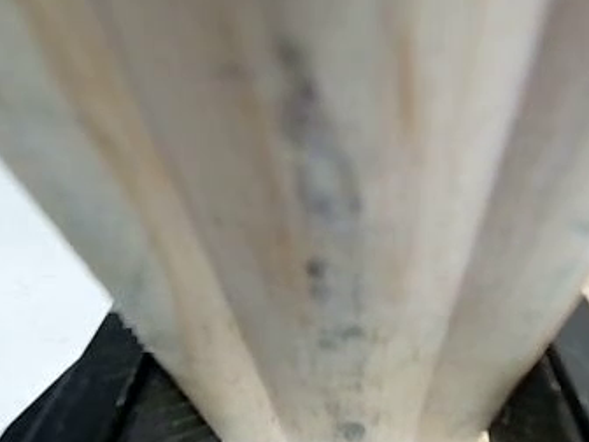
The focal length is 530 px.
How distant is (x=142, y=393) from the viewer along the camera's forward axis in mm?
63

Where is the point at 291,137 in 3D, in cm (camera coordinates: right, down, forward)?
(0.0, -0.6, 3.9)

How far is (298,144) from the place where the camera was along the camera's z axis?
0.128ft

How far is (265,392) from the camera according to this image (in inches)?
2.58

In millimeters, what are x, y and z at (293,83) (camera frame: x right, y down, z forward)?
(0, -9, 36)

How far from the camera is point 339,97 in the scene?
0.117 feet

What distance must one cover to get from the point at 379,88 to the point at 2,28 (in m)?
0.025

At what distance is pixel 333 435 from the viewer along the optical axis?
0.069 meters

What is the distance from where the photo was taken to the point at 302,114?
0.037 m

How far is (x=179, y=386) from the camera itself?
2.70 inches

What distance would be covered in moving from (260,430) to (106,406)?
21 millimetres

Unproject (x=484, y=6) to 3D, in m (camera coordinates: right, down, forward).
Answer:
(0.012, -0.013, 0.032)

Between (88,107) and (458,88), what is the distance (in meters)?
0.026

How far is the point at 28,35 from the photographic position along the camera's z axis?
0.037m

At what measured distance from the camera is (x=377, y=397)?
0.061 metres
